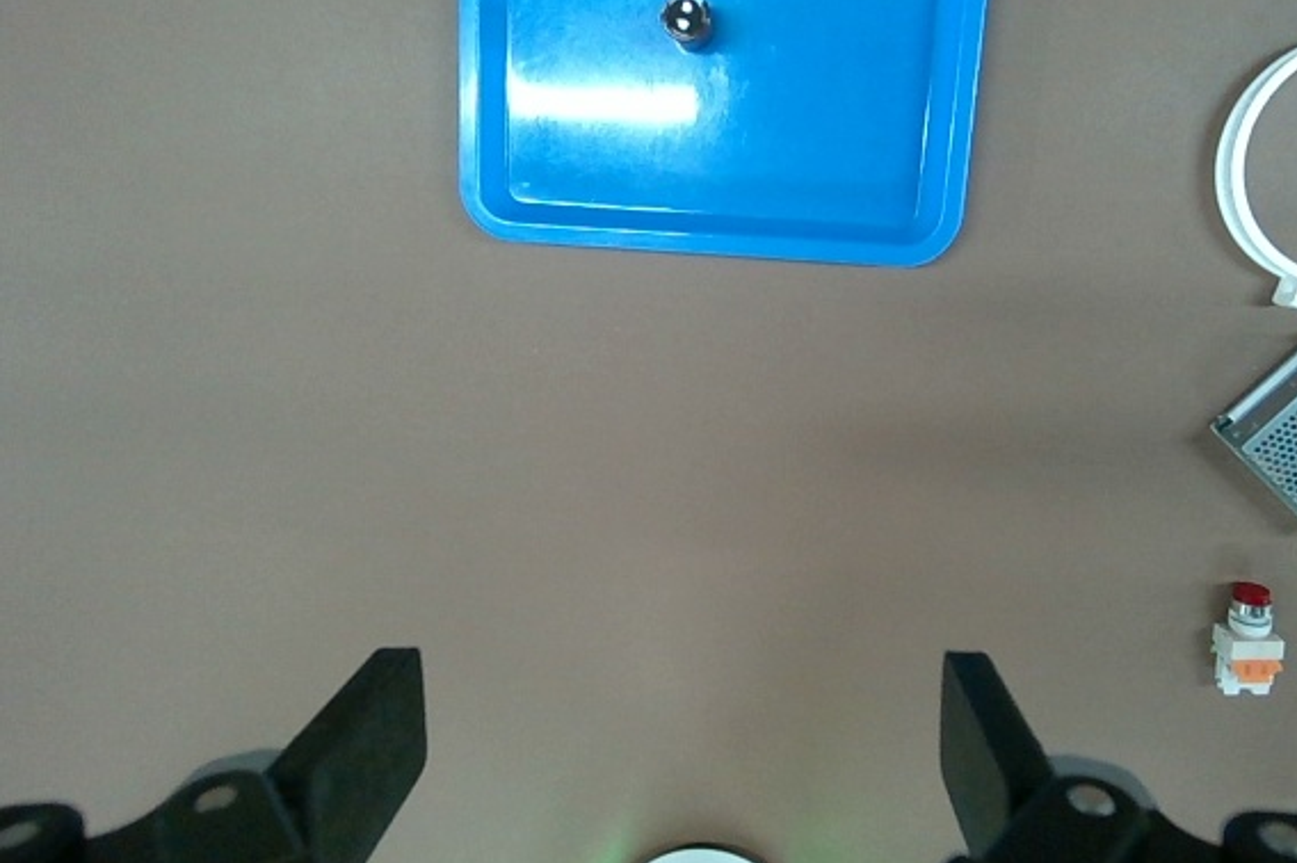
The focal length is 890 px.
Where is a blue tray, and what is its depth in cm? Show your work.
Location: (804, 138)
Endpoints: (461, 17), (979, 52)
Apparent size = √((979 - 461)² + (52 - 17)²) = 519 px
Actual size ≈ 33.2 cm
Depth = focal length · actual size / apparent size = 890 · 33.2 / 519 = 56.9 cm
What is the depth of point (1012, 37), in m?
0.58
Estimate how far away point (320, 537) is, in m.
0.68
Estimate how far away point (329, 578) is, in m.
0.68
